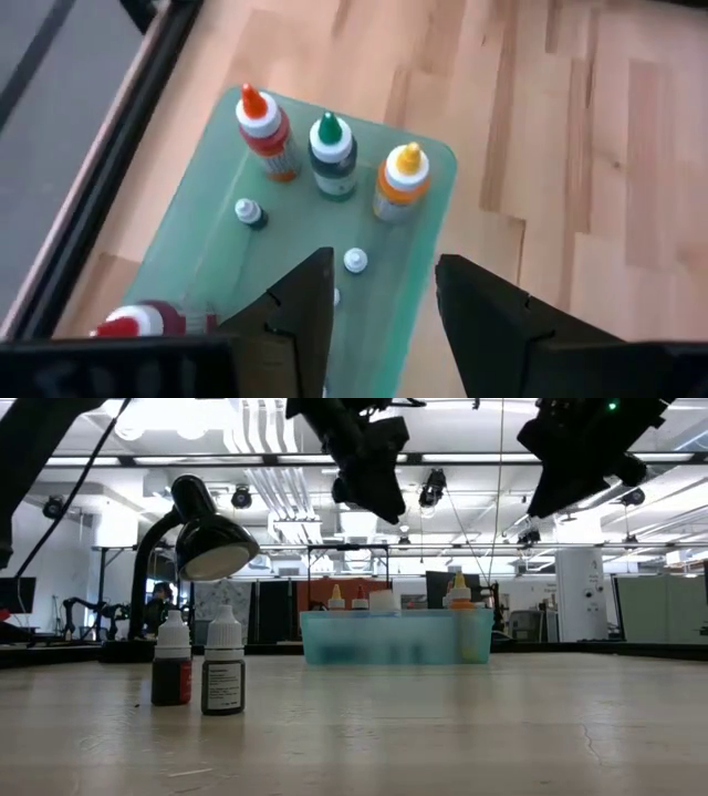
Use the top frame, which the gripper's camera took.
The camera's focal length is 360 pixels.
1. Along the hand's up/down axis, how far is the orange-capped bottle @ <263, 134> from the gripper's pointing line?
Up by 16 millimetres
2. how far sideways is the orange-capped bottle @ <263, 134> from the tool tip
Left by 73 millimetres
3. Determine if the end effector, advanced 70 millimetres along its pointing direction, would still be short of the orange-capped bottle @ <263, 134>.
Yes
